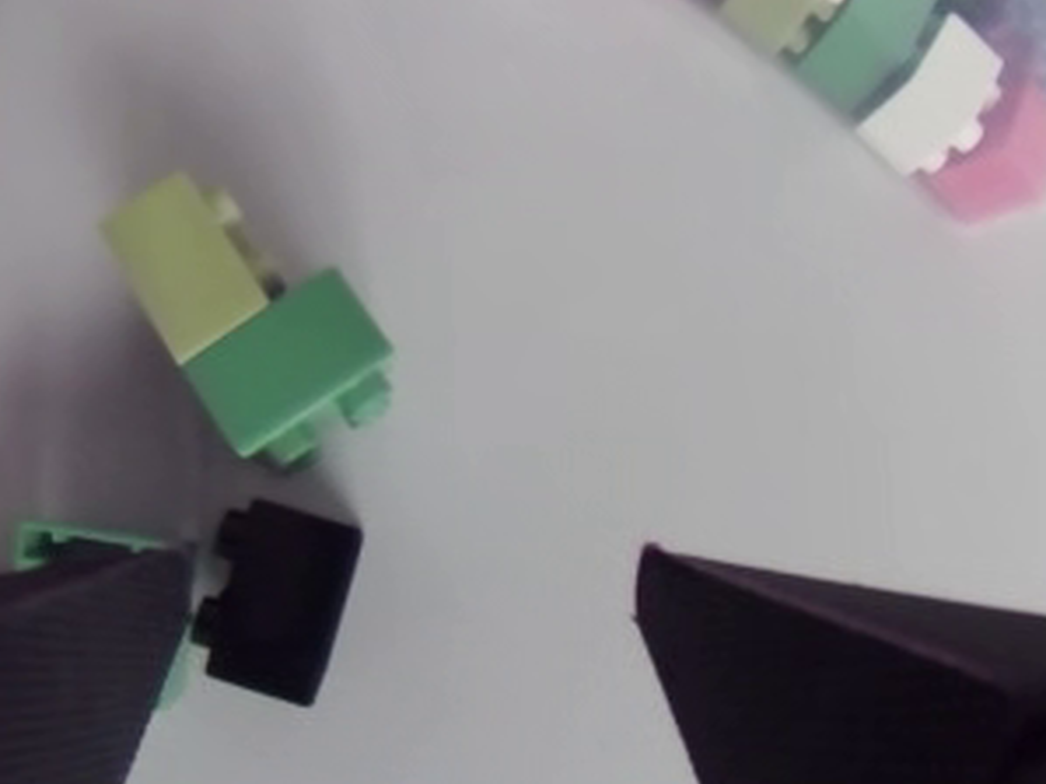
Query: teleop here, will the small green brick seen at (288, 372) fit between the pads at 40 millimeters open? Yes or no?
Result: Yes
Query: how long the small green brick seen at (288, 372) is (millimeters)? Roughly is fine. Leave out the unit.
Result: 32
